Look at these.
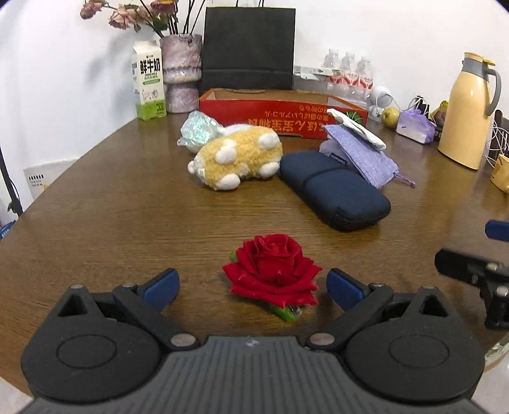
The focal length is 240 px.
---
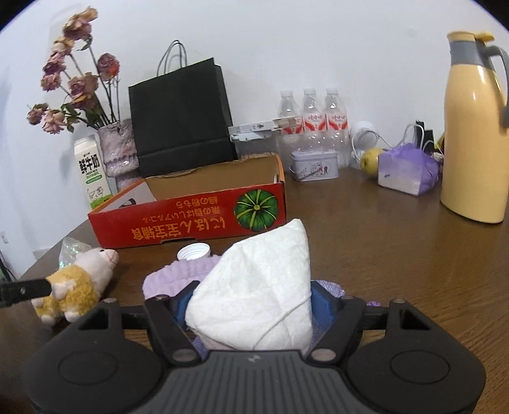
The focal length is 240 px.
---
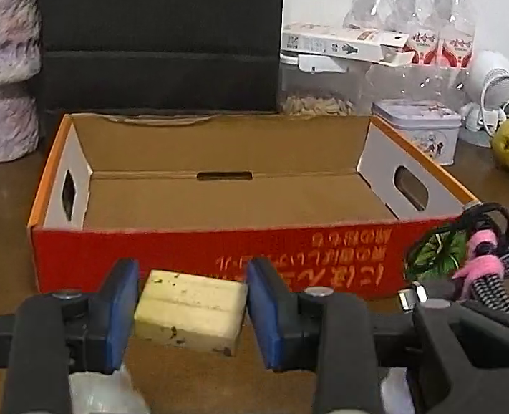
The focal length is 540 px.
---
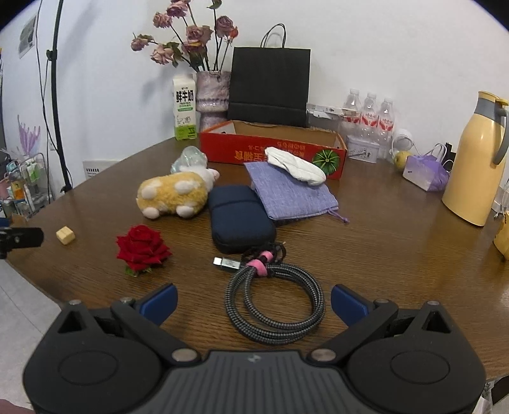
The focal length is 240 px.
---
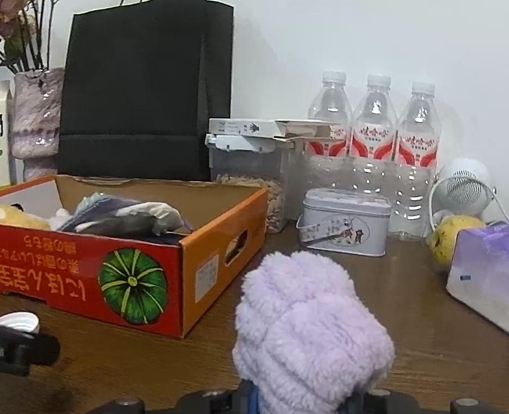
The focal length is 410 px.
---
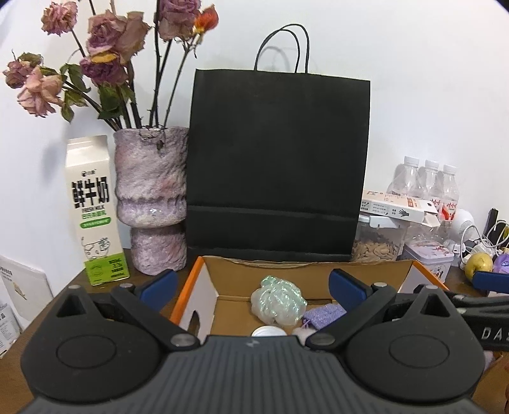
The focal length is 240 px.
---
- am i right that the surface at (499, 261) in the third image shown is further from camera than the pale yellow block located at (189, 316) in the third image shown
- yes
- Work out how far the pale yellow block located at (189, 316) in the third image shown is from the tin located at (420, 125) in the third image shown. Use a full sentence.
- A string stretched from the pale yellow block located at (189, 316) in the third image shown to the tin located at (420, 125) in the third image shown would measure 21.6 in.
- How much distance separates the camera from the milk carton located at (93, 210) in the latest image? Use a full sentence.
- The photo places the milk carton located at (93, 210) in the latest image at a depth of 11.6 in.
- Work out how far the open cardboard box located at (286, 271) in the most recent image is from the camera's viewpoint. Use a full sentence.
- Along the camera's viewing axis, the open cardboard box located at (286, 271) in the most recent image is 12.4 in out.
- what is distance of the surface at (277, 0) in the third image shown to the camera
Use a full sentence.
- From the lens, the surface at (277, 0) in the third image shown is about 20.9 in away.
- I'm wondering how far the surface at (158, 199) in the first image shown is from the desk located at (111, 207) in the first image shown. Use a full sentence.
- The actual distance between the desk located at (111, 207) in the first image shown and the surface at (158, 199) in the first image shown is close to 2.2 in.
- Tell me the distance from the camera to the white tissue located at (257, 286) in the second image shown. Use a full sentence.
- The z-distance from the camera to the white tissue located at (257, 286) in the second image shown is 4.7 in.
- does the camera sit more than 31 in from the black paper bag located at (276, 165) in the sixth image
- no
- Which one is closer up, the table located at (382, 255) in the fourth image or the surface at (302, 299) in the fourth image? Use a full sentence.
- Of the table located at (382, 255) in the fourth image and the surface at (302, 299) in the fourth image, nearest the camera position is the surface at (302, 299) in the fourth image.
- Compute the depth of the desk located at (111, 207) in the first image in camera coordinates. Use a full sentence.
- Seen from the camera, the desk located at (111, 207) in the first image lies at a depth of 9.1 in.
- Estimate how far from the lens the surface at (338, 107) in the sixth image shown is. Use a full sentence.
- The depth of the surface at (338, 107) in the sixth image shown is 11.3 in.
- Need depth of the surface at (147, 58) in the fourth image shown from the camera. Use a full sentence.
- The z-distance from the camera to the surface at (147, 58) in the fourth image shown is 29.2 in.
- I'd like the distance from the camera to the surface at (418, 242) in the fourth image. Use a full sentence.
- The z-distance from the camera to the surface at (418, 242) in the fourth image is 12.2 in.
